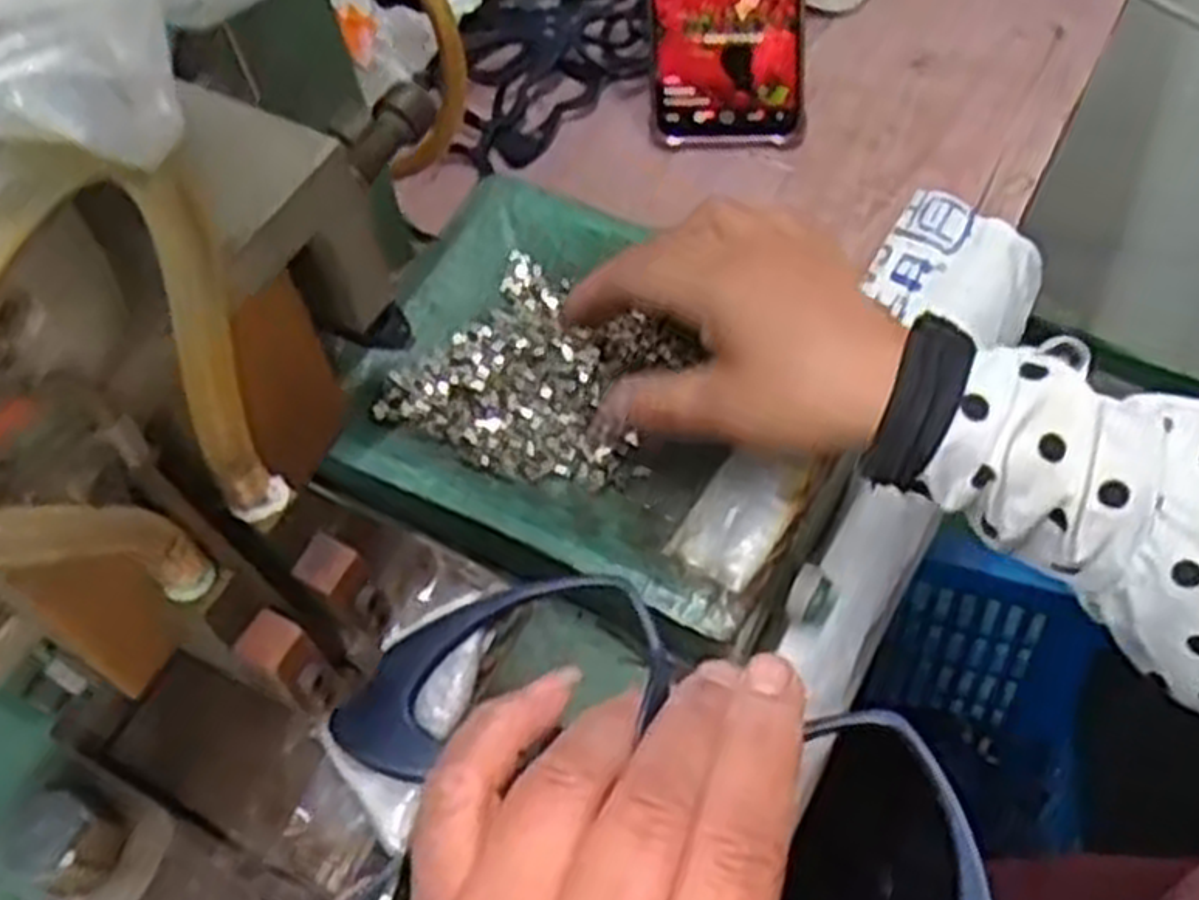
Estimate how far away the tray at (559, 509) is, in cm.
47.5
